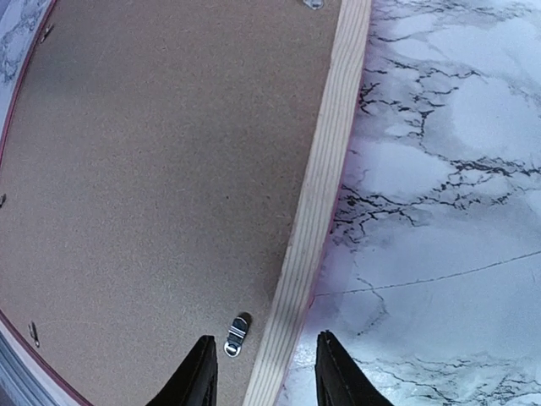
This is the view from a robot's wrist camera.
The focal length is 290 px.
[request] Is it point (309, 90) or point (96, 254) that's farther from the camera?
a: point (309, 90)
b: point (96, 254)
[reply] b
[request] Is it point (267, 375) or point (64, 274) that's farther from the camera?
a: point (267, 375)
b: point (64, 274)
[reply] b
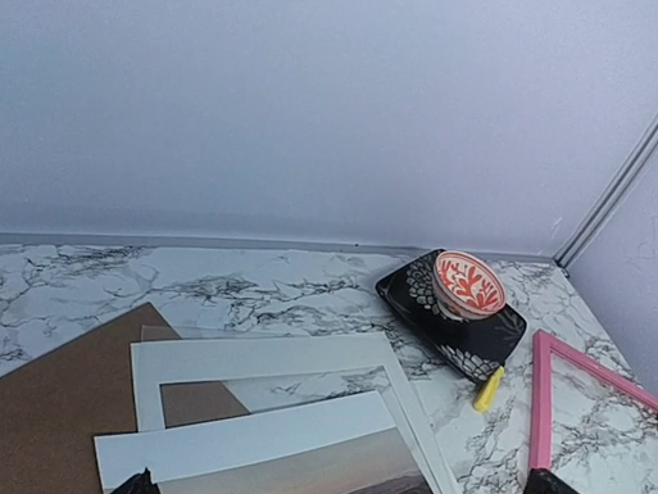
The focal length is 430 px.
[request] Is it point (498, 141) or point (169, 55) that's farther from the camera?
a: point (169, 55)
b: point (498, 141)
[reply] b
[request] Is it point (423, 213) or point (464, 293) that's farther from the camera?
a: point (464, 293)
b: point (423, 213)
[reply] b
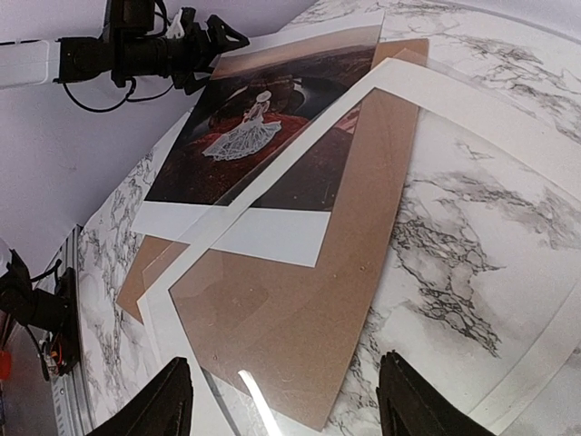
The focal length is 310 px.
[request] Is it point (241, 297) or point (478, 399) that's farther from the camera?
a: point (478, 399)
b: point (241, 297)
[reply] b
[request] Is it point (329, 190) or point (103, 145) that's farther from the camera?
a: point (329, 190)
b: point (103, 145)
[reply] b
